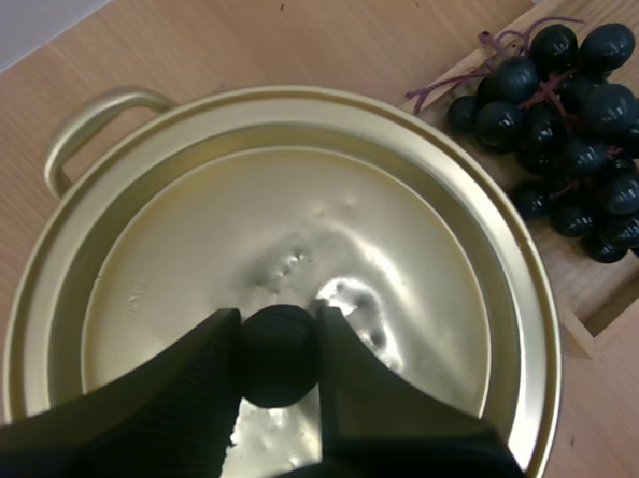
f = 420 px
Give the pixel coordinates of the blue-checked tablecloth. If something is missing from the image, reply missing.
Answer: missing
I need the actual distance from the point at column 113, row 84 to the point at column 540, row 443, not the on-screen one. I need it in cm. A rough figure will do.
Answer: 26 cm
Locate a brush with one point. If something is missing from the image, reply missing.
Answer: missing
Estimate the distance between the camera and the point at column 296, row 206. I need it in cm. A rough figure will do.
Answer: 15 cm
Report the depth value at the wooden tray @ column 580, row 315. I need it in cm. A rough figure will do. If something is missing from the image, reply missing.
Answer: 22 cm
